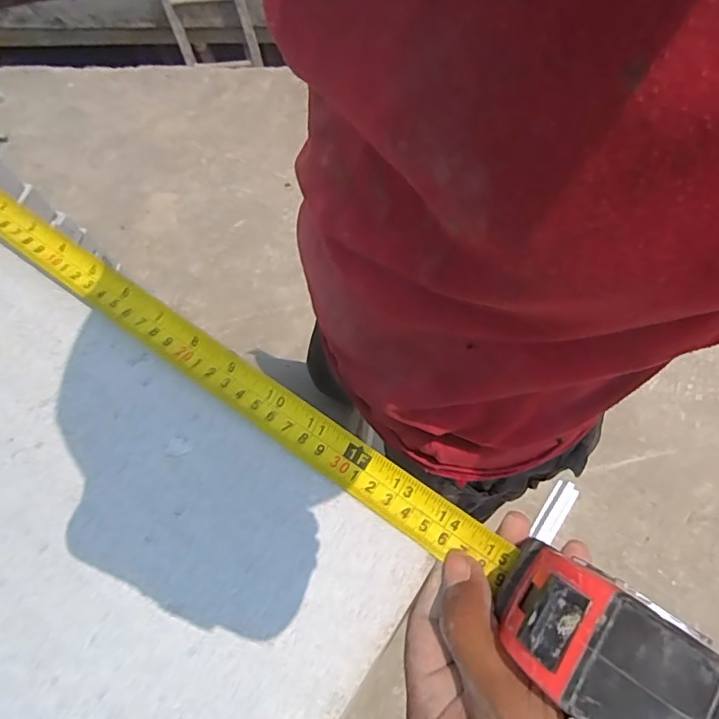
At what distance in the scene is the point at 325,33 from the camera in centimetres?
18.9

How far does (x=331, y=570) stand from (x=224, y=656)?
2.01 inches

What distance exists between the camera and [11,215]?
320 mm

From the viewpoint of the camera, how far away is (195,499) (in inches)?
9.90

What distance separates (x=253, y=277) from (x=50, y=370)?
133.7 centimetres

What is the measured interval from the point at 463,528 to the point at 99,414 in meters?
0.18

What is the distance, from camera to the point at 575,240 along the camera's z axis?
0.14 meters

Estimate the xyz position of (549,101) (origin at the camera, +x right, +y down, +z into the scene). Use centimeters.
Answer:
(4.8, -6.5, 12.3)

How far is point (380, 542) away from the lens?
234 mm

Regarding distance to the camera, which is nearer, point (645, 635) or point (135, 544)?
point (645, 635)

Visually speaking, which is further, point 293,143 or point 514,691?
point 293,143

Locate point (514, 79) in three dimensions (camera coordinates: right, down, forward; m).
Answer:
(0.041, -0.073, 0.129)

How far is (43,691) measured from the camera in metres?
0.22

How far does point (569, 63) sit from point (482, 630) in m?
0.19

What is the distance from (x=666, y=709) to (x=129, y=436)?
0.24 metres

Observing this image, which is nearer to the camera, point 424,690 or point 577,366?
point 424,690

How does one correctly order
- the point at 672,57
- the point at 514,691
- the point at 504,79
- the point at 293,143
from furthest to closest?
the point at 293,143 > the point at 514,691 > the point at 504,79 > the point at 672,57

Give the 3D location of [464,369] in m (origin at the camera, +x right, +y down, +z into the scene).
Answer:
(0.061, 0.005, 0.290)

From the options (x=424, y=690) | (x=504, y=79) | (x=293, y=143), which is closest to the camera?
(x=504, y=79)

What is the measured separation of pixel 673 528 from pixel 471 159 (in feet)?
4.18

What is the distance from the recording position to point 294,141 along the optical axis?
181.8 centimetres

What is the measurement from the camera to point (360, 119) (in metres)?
0.19

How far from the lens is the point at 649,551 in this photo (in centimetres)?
111.8
